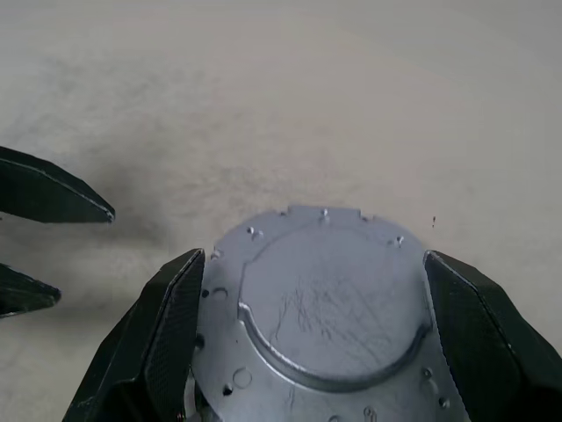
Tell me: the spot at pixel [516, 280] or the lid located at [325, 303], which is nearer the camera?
the lid located at [325, 303]
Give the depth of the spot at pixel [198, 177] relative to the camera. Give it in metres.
roughly 0.183 metres
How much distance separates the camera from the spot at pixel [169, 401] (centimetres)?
roughly 6.8 centimetres
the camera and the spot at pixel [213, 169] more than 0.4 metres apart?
no
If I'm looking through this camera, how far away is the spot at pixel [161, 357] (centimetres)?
roughly 6.7 centimetres
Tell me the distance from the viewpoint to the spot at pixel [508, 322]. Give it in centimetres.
roughly 6.9 centimetres
